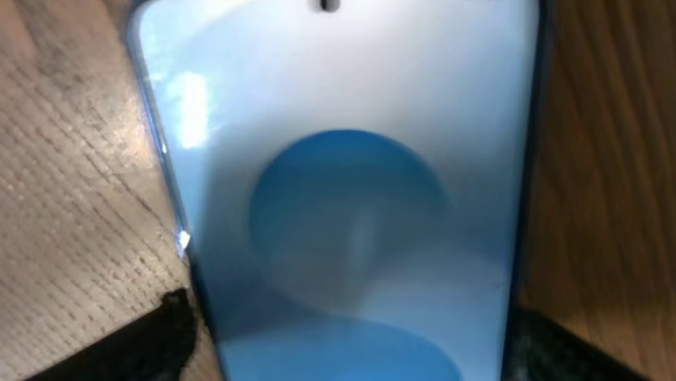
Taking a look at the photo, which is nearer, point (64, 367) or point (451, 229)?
point (64, 367)

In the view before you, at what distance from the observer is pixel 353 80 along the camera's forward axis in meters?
0.074

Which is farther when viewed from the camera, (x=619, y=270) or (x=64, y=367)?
(x=619, y=270)

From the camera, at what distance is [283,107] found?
0.251ft

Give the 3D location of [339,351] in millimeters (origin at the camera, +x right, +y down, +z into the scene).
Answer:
(0, 42, 99)

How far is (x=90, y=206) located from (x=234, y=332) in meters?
0.048

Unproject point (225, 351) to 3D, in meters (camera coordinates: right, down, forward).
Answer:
(-0.030, 0.043, 0.101)

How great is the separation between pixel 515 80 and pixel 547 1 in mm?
16

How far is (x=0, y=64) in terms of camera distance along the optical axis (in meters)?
0.082

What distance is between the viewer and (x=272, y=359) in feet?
0.332

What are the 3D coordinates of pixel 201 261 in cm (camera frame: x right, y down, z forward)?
(-3.3, 1.7, 9.2)

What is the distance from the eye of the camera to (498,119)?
3.00 inches

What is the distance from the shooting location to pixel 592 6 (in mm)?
72

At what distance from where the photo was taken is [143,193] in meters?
0.092

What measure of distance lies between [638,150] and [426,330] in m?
0.065

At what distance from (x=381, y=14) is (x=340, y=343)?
3.07 inches

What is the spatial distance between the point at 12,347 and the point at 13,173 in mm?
58

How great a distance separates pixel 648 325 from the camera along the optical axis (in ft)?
0.332

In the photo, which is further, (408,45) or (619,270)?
(619,270)

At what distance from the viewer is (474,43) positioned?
71 millimetres
